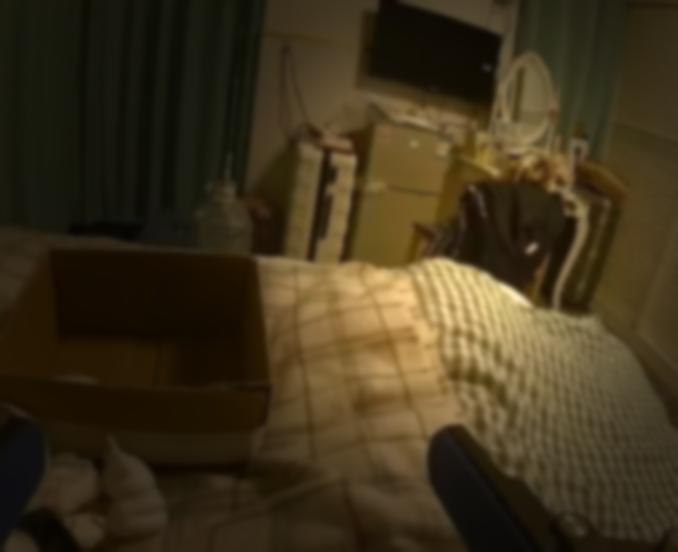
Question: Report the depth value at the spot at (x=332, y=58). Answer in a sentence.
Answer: The depth is 2.24 m.

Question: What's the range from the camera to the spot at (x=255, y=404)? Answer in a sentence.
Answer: It's about 0.33 m away.

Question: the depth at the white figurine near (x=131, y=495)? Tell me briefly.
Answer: Maybe 0.28 m.

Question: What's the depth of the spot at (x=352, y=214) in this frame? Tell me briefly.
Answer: About 2.25 m from the camera.

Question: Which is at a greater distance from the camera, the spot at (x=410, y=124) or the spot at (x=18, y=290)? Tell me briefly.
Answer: The spot at (x=410, y=124), by depth.

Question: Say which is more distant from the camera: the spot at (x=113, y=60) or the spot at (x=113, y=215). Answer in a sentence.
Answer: The spot at (x=113, y=215), it's more distant.

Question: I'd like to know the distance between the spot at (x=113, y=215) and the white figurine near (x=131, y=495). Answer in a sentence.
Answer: That's roughly 2.44 m.

